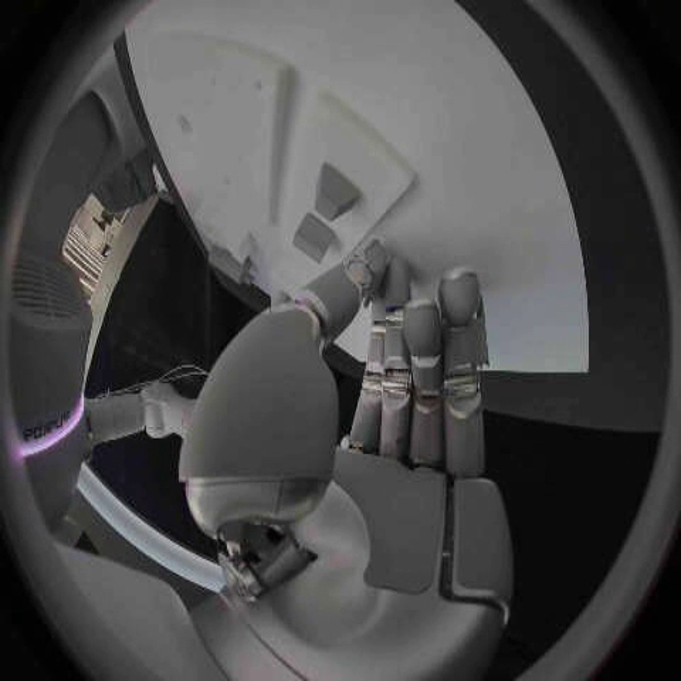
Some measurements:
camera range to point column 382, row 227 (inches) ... 4
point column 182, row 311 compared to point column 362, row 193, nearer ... point column 362, row 193
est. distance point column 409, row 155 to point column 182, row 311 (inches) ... 56
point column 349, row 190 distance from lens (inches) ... 3
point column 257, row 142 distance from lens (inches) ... 3
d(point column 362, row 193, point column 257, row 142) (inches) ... 3
